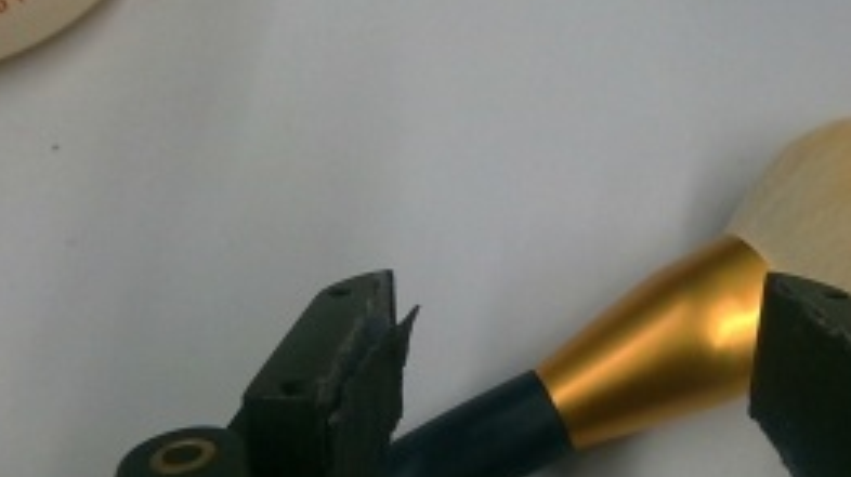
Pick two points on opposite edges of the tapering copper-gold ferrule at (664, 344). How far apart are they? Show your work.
Real size ≈ 2.4 cm
Edge pixels: (635, 290), (698, 407)
Size in the image = √((698 - 635)² + (407 - 290)²) = 133 px
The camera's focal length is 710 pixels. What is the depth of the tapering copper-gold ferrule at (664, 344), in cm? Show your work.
Distance = focal length · real size / size in the image = 710 · 2.4 / 133 = 12.8 cm
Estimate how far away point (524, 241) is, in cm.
15.6
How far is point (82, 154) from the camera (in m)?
0.161
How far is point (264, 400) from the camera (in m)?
0.068
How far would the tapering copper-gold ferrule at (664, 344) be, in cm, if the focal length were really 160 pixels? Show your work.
Distance = focal length · real size / size in the image = 160 · 2.4 / 133 = 2.9 cm
